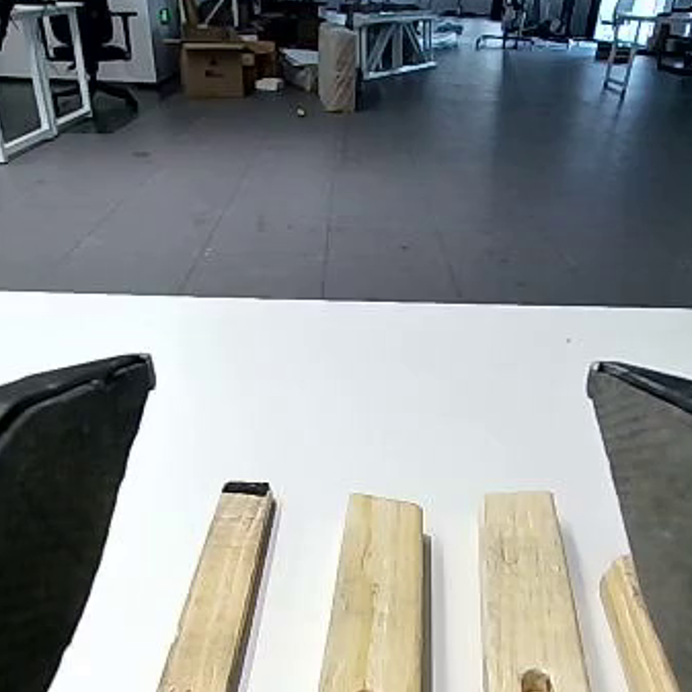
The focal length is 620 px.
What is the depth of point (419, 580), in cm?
25.0
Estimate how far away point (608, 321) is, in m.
0.49
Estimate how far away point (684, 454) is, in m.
0.07
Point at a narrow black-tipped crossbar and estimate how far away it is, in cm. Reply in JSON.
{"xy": [206, 645], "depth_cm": 23.0}
